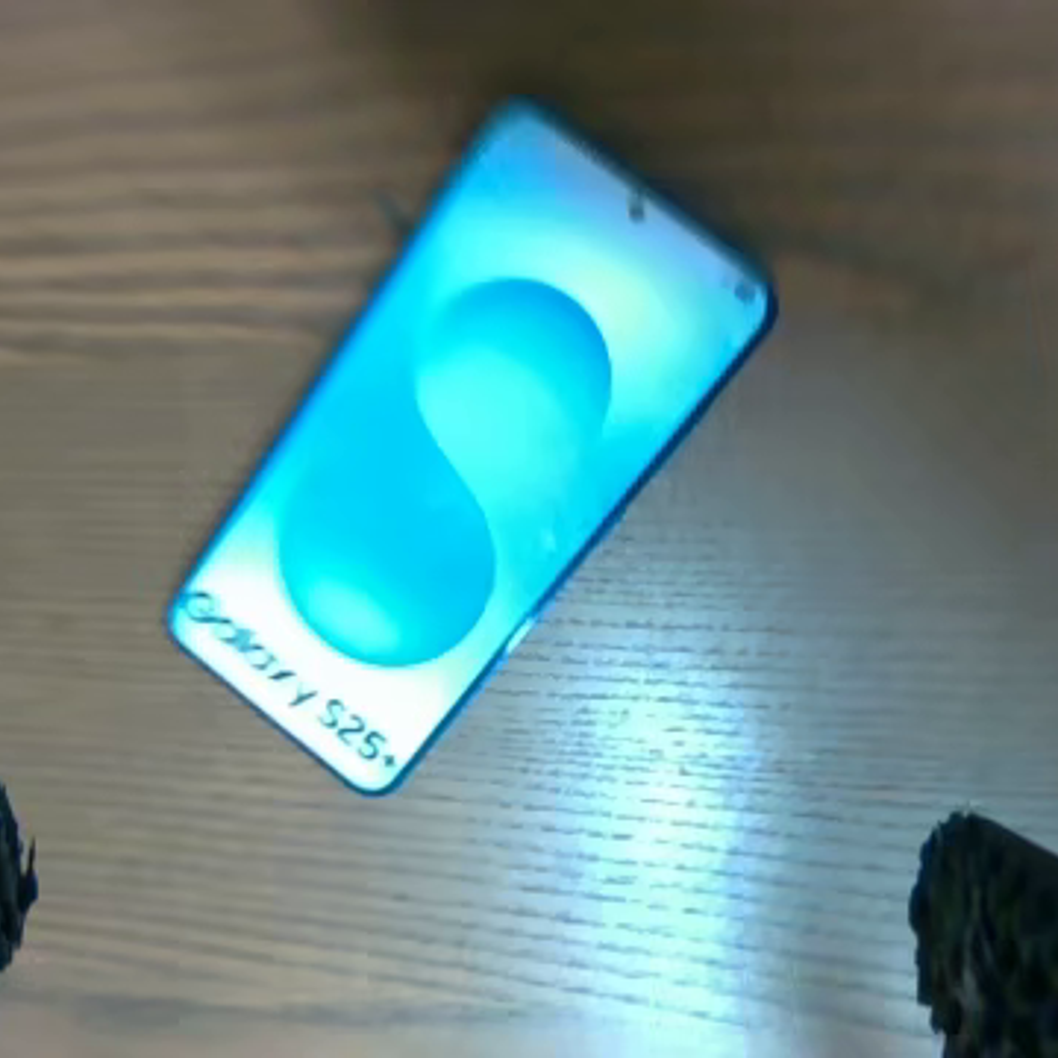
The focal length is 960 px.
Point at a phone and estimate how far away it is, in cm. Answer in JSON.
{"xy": [562, 321], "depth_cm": 21.4}
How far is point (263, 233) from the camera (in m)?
0.233
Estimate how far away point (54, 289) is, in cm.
24.8
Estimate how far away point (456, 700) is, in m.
0.237
